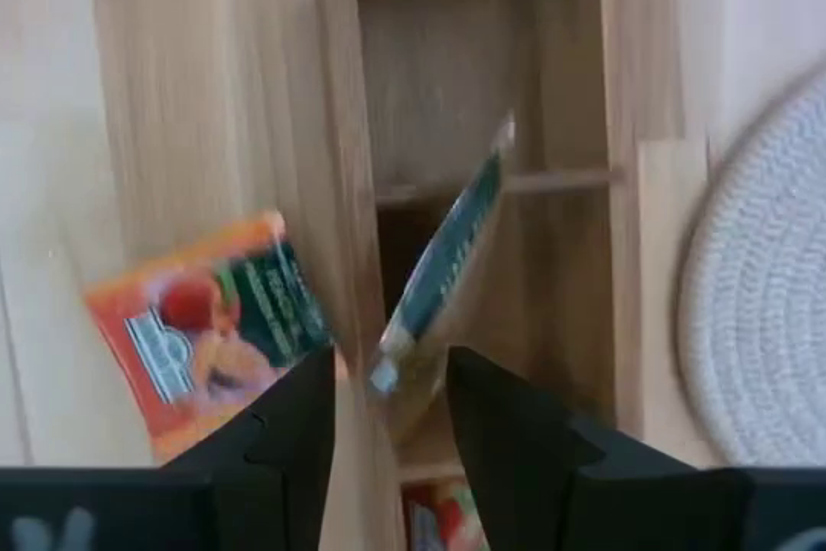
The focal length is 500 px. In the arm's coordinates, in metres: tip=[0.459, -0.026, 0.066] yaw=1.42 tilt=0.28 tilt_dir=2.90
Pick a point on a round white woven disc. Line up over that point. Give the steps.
Round white woven disc: at (756, 312)
Going straight down, the gripper lands at: (391, 363)
Error right in the image ≈ 0.141 m
Error up in the image ≈ 0.001 m
Image right, in the arm's axes = (cos(yaw), sin(yaw)) = (cos(1.42), sin(1.42)) = (0.150, 0.989)
Image up, in the arm's axes = (-sin(yaw), cos(yaw)) = (-0.989, 0.150)
Move = error right × image right + error up × image up = 0.141 × (0.150, 0.989) + 0.001 × (-0.989, 0.150) = (0.020, 0.140) m
Target = tip + move = (0.459, -0.026) + (0.020, 0.140) = (0.479, 0.114) m
Distance to move = √(0.020² + 0.140²) = 0.141 m
Lined up to begin with (within 0.02 m)? 0.141 ≥ 0.02, so no
